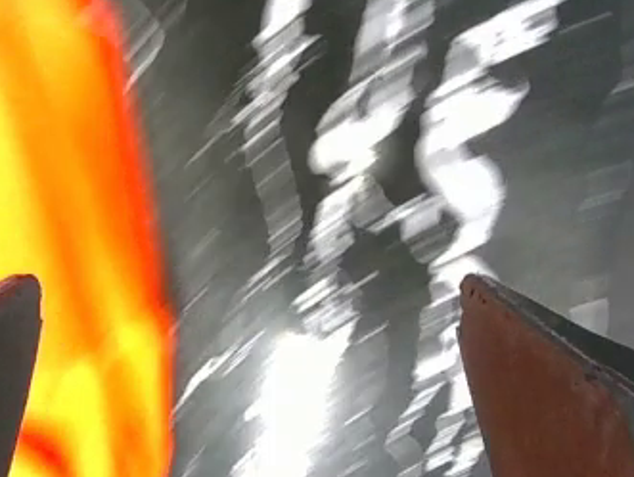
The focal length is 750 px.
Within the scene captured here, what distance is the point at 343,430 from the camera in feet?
0.985

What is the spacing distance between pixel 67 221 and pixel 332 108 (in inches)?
4.10

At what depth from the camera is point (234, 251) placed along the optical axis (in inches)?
11.31

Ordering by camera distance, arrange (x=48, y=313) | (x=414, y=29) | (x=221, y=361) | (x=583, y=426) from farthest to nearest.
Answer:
(x=221, y=361), (x=414, y=29), (x=48, y=313), (x=583, y=426)

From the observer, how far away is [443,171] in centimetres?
28.3

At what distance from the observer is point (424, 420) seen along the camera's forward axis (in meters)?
0.300

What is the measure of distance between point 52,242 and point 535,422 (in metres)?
0.187

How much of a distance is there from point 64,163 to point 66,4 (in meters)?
0.059

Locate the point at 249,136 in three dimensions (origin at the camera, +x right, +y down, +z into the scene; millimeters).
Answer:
(-25, -38, 280)

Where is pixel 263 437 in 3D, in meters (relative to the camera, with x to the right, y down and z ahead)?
(-0.022, 0.079, 0.300)

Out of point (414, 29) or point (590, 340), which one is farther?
point (414, 29)

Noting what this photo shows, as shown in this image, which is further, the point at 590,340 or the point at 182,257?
the point at 182,257

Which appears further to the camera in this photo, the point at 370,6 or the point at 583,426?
the point at 370,6

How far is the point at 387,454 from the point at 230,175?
0.126 m

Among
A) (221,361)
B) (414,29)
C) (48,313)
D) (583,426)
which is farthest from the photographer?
(221,361)

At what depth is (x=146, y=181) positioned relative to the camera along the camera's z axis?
282 millimetres

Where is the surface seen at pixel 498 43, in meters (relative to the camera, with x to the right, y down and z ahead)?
(0.066, -0.071, 0.275)

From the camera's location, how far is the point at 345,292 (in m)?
0.290

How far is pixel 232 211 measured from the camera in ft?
0.933

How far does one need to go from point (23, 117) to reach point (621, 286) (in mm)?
226

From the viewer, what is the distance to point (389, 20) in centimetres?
27.3

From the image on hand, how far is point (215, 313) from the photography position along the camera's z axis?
0.291 m

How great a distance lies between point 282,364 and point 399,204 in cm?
7.7
